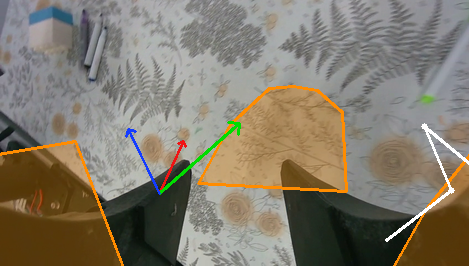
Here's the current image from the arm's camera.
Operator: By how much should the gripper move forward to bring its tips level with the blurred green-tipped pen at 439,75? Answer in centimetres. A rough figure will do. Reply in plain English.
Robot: Approx. 9cm.
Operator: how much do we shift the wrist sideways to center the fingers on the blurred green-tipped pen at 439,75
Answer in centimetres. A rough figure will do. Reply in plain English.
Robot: It's 18cm to the right.
